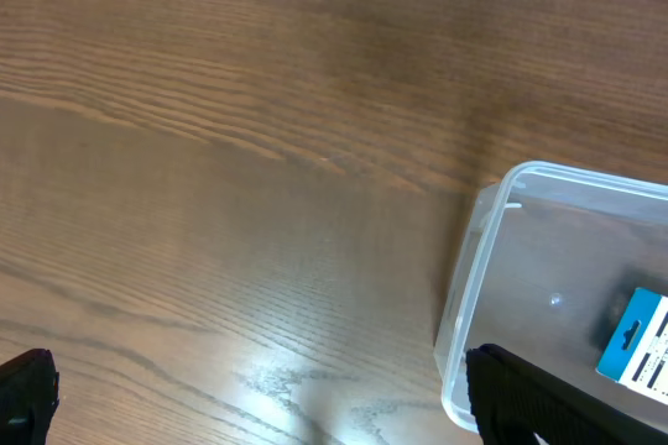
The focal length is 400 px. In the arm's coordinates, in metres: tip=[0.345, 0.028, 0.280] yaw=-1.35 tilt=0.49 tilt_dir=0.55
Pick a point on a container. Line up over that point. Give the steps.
Container: at (564, 245)
Where the gripper would land: (326, 261)
Gap right in the image ~ 0.205 m
Gap up in the image ~ 0.019 m
Image right, in the arm's axes = (cos(yaw), sin(yaw)) = (cos(-1.35), sin(-1.35)) = (0.219, -0.976)
Image up, in the arm's axes = (-sin(yaw), cos(yaw)) = (0.976, 0.219)
Move = gap right * image right + gap up * image up = 0.205 * (0.219, -0.976) + 0.019 * (0.976, 0.219) = (0.063, -0.196) m
New position = tip + move = (0.345, 0.028) + (0.063, -0.196) = (0.408, -0.168) m
Length of the move = sqrt(0.063**2 + (-0.196)**2) = 0.206 m
Lined up before the move (within 0.02 m)? 0.206 >= 0.02, so no
